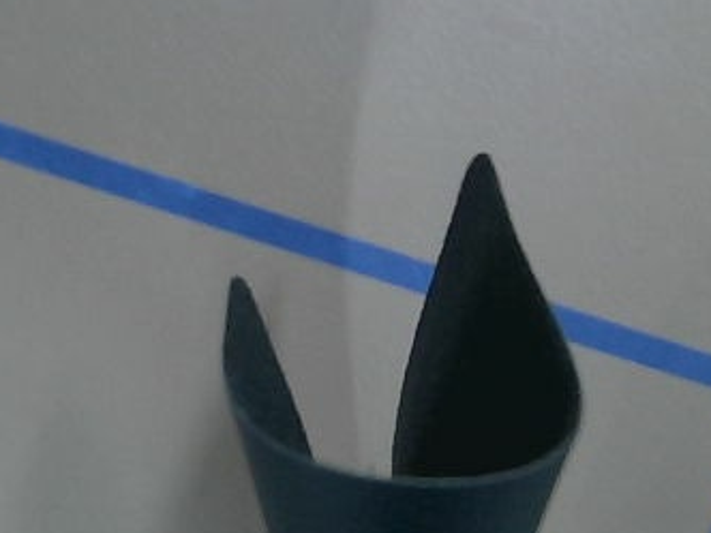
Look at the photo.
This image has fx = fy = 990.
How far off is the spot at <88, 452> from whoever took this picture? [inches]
11.9 inches
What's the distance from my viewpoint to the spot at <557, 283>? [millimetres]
312 millimetres
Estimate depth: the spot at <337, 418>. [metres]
0.308 metres
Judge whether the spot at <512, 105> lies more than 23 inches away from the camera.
no
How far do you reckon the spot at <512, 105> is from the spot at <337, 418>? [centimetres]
10.9 centimetres
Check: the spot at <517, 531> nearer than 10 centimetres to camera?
no
